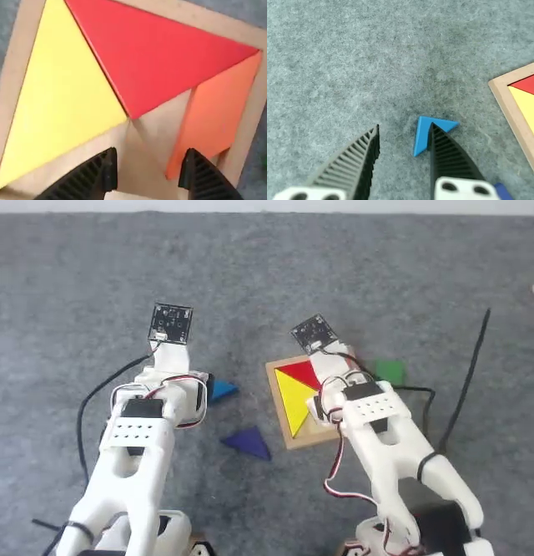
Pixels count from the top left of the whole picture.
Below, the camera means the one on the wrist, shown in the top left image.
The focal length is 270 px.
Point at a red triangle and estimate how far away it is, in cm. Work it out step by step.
Location: (147, 48)
Edge pixels: (127, 109), (158, 15)
Span in the image = √((158 − 127)² + (109 − 15)²) = 99 px
Physical span ≈ 4.6 cm
Depth = focal length × physical span / span in the image = 270 × 4.6 / 99 = 12.5 cm
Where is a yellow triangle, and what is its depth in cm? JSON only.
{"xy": [57, 90], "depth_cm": 12.6}
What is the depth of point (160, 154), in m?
0.14
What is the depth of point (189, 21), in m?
0.13
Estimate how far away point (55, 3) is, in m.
0.12
